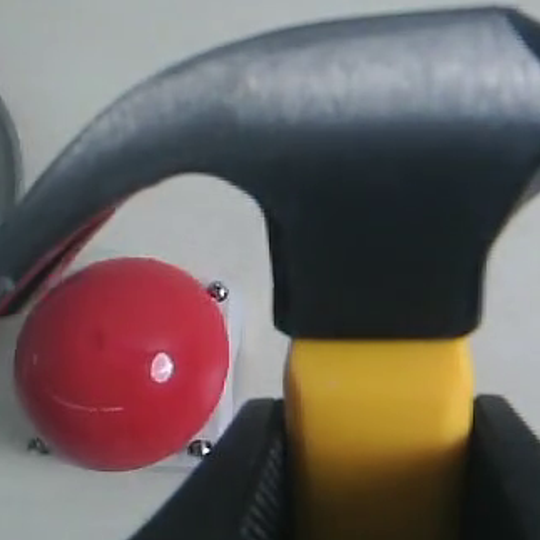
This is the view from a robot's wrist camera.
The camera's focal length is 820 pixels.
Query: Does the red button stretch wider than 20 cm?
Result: no
